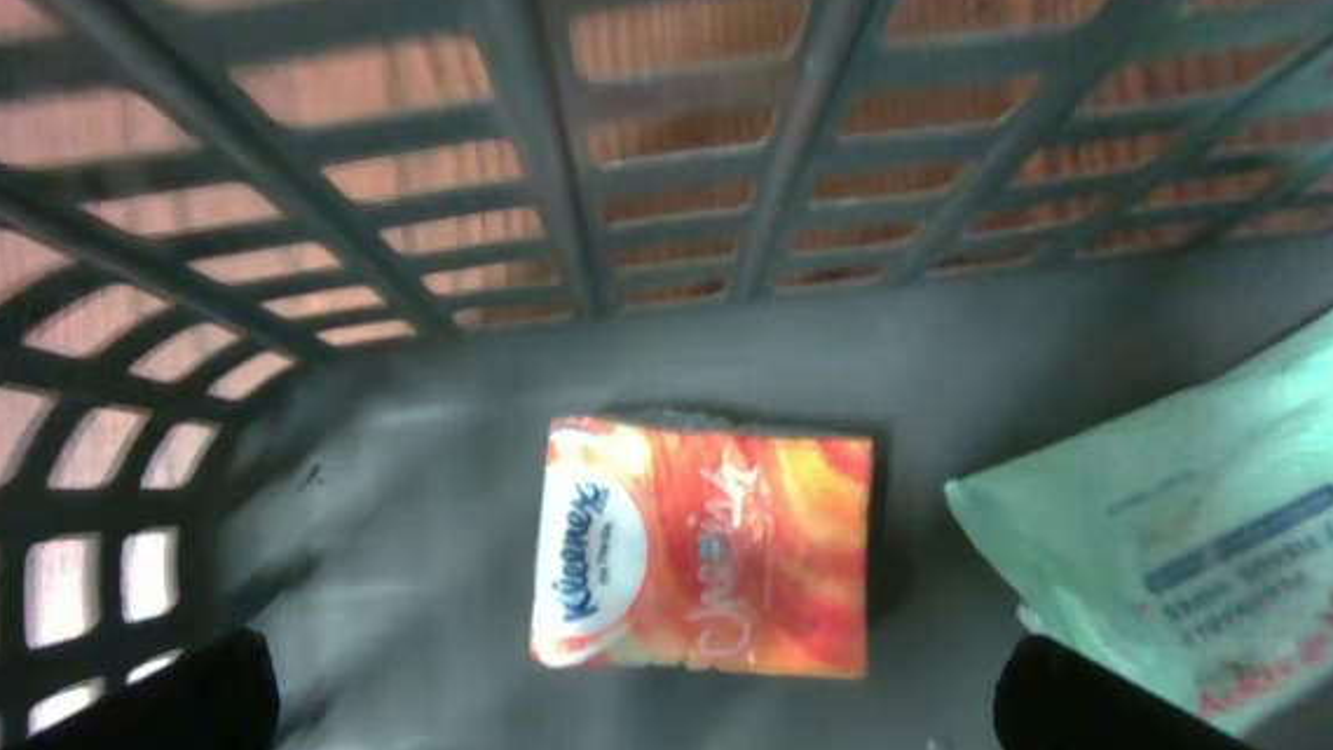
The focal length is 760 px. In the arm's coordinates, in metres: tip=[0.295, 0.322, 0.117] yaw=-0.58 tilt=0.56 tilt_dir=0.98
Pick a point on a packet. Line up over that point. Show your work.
Packet: pixel (701, 535)
Going straight down, the gripper lands at: (623, 599)
Error right in the image ≈ 0.016 m
Error up in the image ≈ 0.014 m
Image right, in the arm's axes = (cos(yaw), sin(yaw)) = (cos(-0.58), sin(-0.58)) = (0.836, -0.548)
Image up, in the arm's axes = (-sin(yaw), cos(yaw)) = (0.548, 0.836)
Move = error right × image right + error up × image up = 0.016 × (0.836, -0.548) + 0.014 × (0.548, 0.836) = (0.021, 0.003) m
New position = tip + move = (0.295, 0.322) + (0.021, 0.003) = (0.316, 0.325) m
Length of the move = √(0.021² + 0.003²) = 0.021 m
Lined up before the move (within 0.02 m)? 0.021 ≥ 0.02, so no
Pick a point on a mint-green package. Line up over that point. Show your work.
Mint-green package: pixel (1174, 533)
Going straight down, the gripper lands at: (623, 599)
Error right in the image ≈ 0.125 m
Error up in the image ≈ 0.015 m
Image right, in the arm's axes = (cos(yaw), sin(yaw)) = (cos(-0.58), sin(-0.58)) = (0.836, -0.548)
Image up, in the arm's axes = (-sin(yaw), cos(yaw)) = (0.548, 0.836)
Move = error right × image right + error up × image up = 0.125 × (0.836, -0.548) + 0.015 × (0.548, 0.836) = (0.113, -0.056) m
New position = tip + move = (0.295, 0.322) + (0.113, -0.056) = (0.408, 0.266) m
Length of the move = √(0.113² + (-0.056)²) = 0.126 m
Lined up before the move (within 0.02 m)? 0.126 ≥ 0.02, so no
